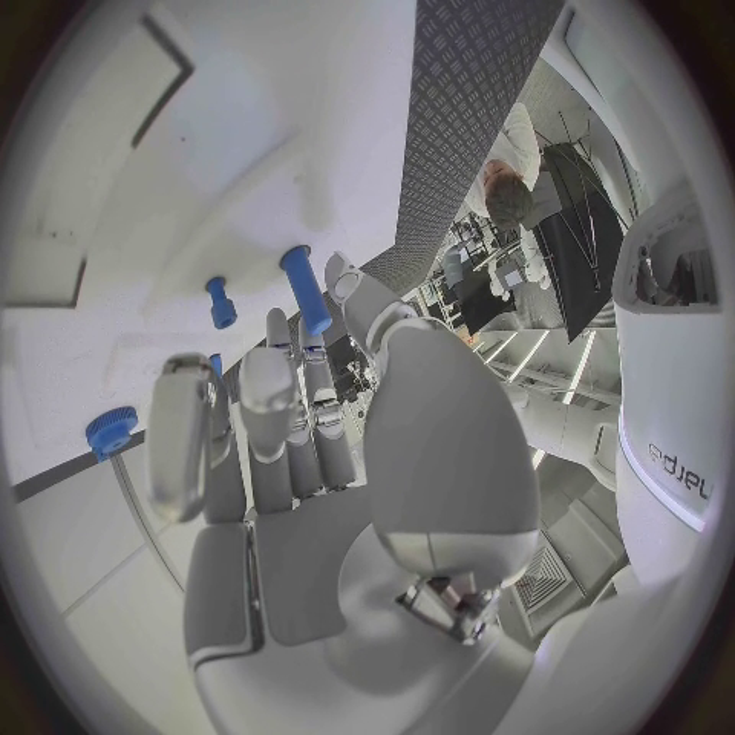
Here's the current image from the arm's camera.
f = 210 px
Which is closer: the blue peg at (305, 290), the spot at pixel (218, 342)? The blue peg at (305, 290)
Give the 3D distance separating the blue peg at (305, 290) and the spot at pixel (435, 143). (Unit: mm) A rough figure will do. 113 mm
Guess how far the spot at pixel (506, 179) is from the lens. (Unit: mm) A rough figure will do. 467 mm
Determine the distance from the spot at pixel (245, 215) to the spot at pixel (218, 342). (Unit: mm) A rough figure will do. 113 mm
